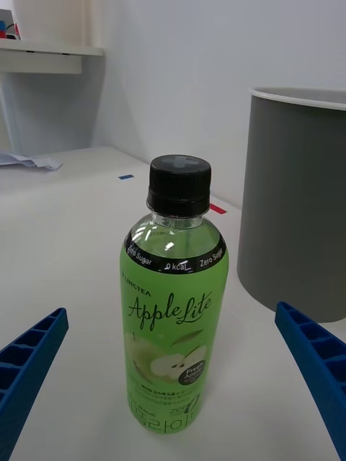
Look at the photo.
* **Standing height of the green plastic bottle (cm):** 20.7
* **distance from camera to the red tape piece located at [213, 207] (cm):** 56.7
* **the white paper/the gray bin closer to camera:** gray bin
